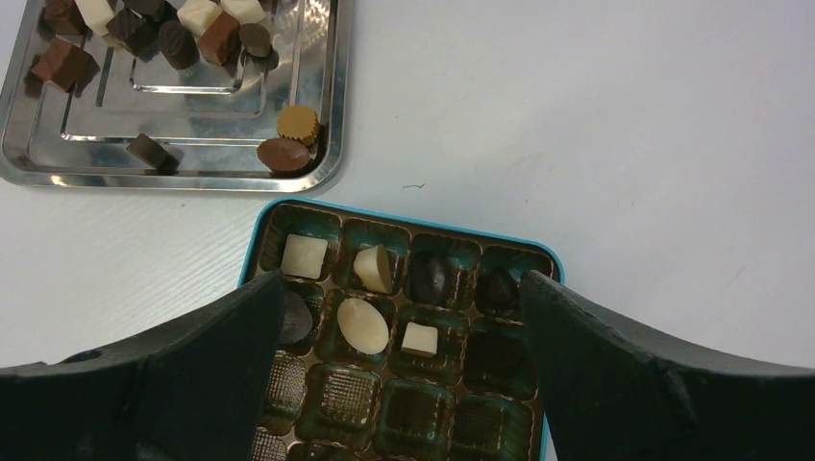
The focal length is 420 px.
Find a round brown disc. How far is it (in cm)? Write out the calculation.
Pixel: (284, 154)
Edges: (258, 155), (309, 155)
Size in pixels = 309 − 258 = 51 px
Real size ≈ 3.6 cm
Distance from the camera = focal length × real size ÷ size in pixels = 420 × 3.6 ÷ 51 = 29.6 cm
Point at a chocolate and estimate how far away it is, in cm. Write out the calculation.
Pixel: (61, 66)
Edges: (49, 81), (76, 46)
Size in pixels = √((76 − 49)² + (81 − 46)²) = 44 px
Real size ≈ 3.4 cm
Distance from the camera = focal length × real size ÷ size in pixels = 420 × 3.4 ÷ 44 = 32.5 cm
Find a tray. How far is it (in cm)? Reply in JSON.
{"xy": [205, 108], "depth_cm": 32.2}
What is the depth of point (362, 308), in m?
0.259
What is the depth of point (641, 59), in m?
0.340
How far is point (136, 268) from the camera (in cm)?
29.3
